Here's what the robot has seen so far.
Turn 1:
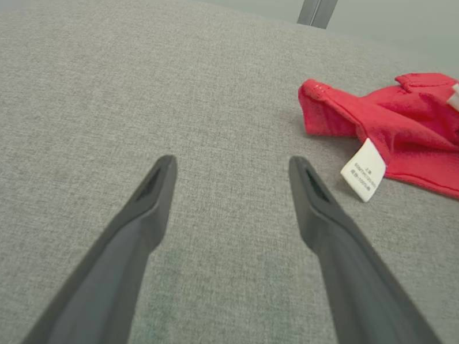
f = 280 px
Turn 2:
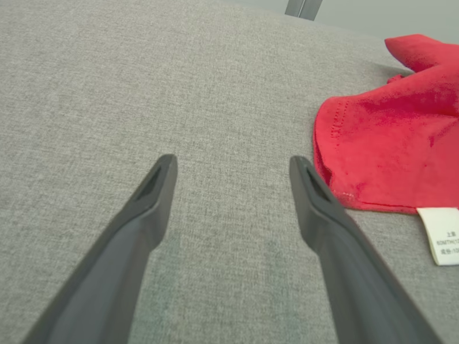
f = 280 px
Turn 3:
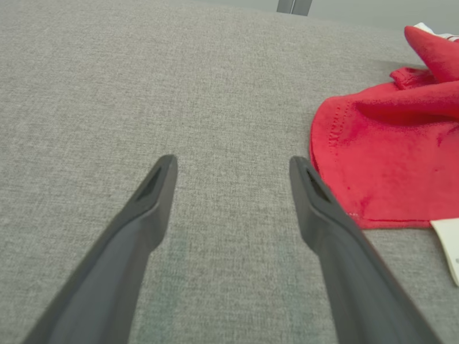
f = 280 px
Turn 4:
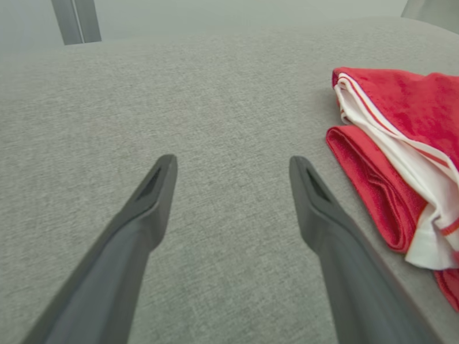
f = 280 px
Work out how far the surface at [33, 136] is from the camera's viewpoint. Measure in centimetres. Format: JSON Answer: {"estimate_cm": 17.4}
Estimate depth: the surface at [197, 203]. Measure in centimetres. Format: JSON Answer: {"estimate_cm": 15.3}
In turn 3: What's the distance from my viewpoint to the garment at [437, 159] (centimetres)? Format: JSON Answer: {"estimate_cm": 16.5}
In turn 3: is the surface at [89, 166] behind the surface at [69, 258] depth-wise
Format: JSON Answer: {"estimate": true}
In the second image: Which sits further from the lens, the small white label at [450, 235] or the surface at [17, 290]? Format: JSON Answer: {"estimate": "small white label at [450, 235]"}
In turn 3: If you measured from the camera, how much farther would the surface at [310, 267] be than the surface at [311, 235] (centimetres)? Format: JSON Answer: {"estimate_cm": 4.8}
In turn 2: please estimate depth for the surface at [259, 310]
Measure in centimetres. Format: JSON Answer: {"estimate_cm": 12.6}
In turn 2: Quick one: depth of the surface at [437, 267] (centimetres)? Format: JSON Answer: {"estimate_cm": 15.2}
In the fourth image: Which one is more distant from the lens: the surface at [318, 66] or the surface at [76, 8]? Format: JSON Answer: {"estimate": "surface at [76, 8]"}
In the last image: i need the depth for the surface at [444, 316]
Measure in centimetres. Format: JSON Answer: {"estimate_cm": 13.4}
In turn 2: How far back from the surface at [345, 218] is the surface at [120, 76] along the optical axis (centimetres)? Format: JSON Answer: {"estimate_cm": 11.8}
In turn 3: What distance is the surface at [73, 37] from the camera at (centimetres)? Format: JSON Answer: {"estimate_cm": 22.7}
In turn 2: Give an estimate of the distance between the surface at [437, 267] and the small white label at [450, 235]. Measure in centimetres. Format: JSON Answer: {"estimate_cm": 2.0}
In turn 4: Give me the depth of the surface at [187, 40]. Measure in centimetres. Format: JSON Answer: {"estimate_cm": 31.4}
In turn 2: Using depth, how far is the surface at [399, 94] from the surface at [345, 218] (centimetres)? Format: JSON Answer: {"estimate_cm": 15.6}
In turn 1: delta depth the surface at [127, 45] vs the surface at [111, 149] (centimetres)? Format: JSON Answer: {"estimate_cm": 7.6}
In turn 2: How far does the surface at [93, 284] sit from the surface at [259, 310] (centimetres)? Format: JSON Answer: {"estimate_cm": 8.4}
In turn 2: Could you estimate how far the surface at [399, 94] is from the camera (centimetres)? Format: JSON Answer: {"estimate_cm": 18.9}
